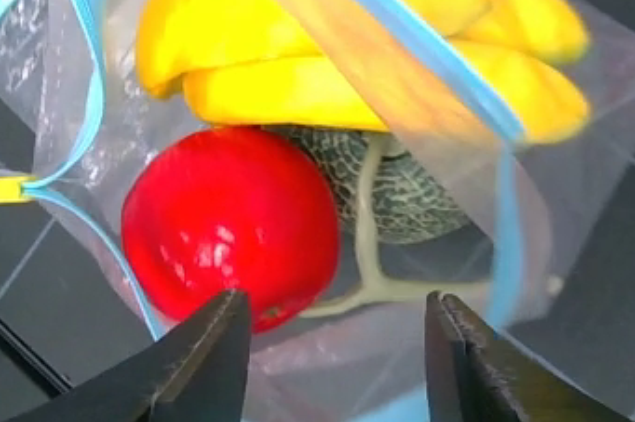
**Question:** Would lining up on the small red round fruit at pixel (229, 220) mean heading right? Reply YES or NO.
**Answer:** NO

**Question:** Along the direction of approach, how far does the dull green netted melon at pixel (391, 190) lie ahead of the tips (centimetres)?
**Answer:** 10.9 centimetres

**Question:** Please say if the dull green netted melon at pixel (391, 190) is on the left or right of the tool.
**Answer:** right

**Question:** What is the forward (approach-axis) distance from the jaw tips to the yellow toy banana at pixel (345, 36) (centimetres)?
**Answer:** 7.5 centimetres

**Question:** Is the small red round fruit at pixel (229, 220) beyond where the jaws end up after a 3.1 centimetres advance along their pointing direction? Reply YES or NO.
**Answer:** YES

